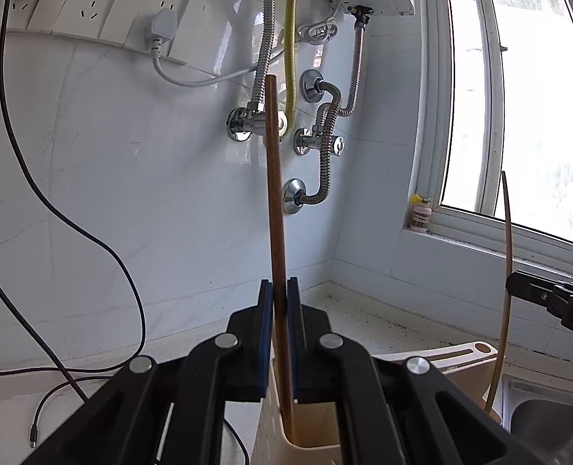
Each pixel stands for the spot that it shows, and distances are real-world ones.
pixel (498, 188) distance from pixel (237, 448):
28.7 inches
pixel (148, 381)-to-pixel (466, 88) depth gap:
18.0 inches
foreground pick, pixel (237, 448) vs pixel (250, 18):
pixel (237, 448)
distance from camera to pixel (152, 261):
12.2 inches
